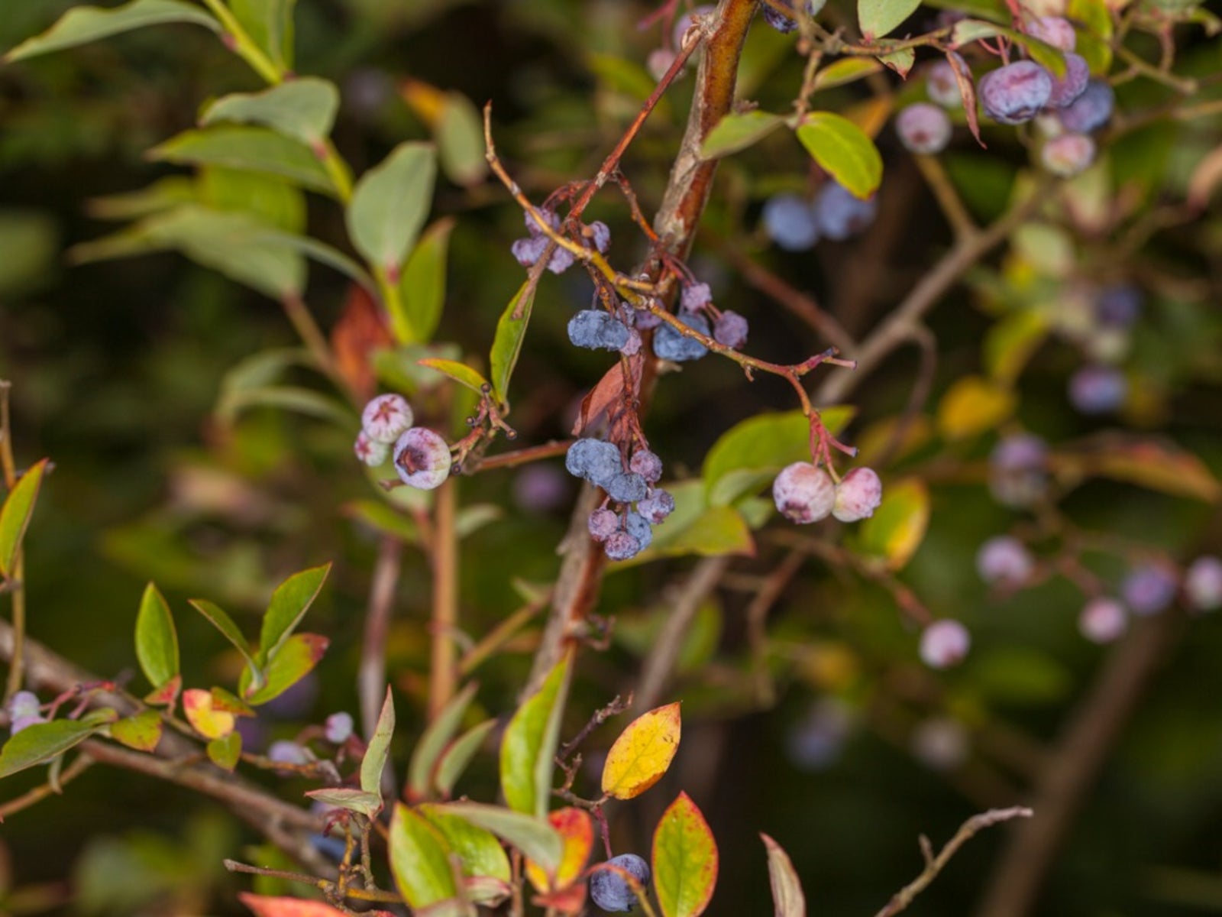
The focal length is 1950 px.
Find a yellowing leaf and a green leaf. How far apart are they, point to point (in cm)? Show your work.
Yellowing leaf: at (641, 753), depth ≈ 33.2 cm
Green leaf: at (248, 154), depth ≈ 42.5 cm
Gap in the image plane ≈ 14.3 cm
Depth gap = 42.5 − 33.2 = 9.3 cm
Total distance = √(gap in the image plane² + depth gap²) = √(14.3² + 9.3²) = 17.1 cm
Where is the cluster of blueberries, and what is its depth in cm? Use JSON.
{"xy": [622, 493], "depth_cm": 32.1}
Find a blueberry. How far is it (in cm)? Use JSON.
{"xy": [1014, 92], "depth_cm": 34.7}
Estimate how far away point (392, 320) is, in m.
0.442
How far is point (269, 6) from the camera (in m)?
0.416
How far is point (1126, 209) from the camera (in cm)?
53.0
